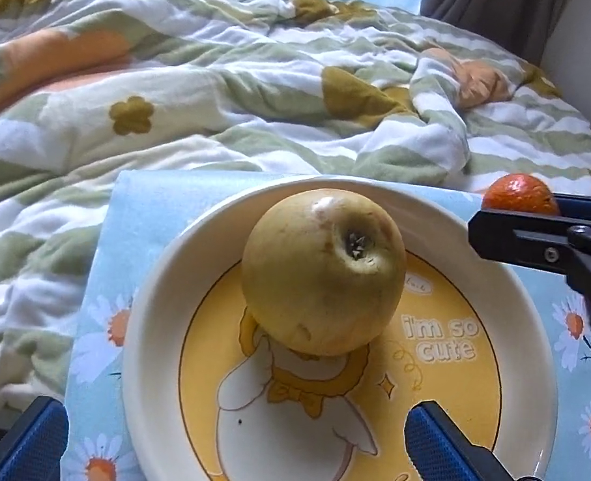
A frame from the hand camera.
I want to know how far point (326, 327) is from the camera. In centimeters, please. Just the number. 14.9
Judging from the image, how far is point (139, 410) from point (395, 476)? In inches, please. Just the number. 4.5
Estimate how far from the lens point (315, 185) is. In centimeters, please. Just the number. 21.2
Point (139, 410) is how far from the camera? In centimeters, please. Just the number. 12.7
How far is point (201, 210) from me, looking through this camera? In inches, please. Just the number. 9.3
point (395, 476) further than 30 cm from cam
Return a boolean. False
